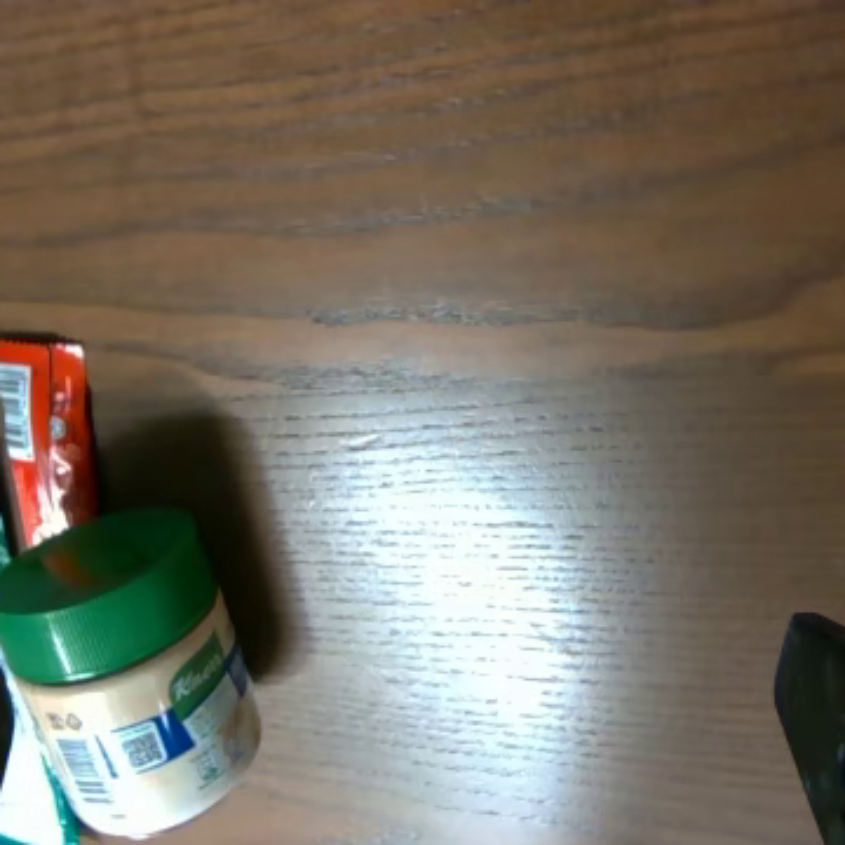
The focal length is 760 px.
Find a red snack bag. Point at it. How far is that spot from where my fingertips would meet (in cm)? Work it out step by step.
Where the fingertips would meet: at (371, 699), depth ≈ 9.5 cm
Red snack bag: at (38, 367), depth ≈ 25.2 cm
Ahead = object depth - fingertip depth = 25.2 - 9.5 = 15.7 cm
Right of the fingertips ≈ -11.1 cm
Down from the fingertips ≈ -5.2 cm
Distance = √(ahead² + right² + down²) = √(15.7² + (-11.1)² + (-5.2)²) = 19.9 cm
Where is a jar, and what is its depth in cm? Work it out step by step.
Location: (106, 602)
Edge pixels: (31, 711), (233, 635)
Apparent size = √((233 - 31)² + (711 - 635)²) = 216 px
True size ≈ 6.1 cm
Distance from the camera = focal length · true size / apparent size = 760 · 6.1 / 216 = 21.5 cm
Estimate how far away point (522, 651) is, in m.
0.248
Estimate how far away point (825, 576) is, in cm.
21.2
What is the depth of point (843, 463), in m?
0.200
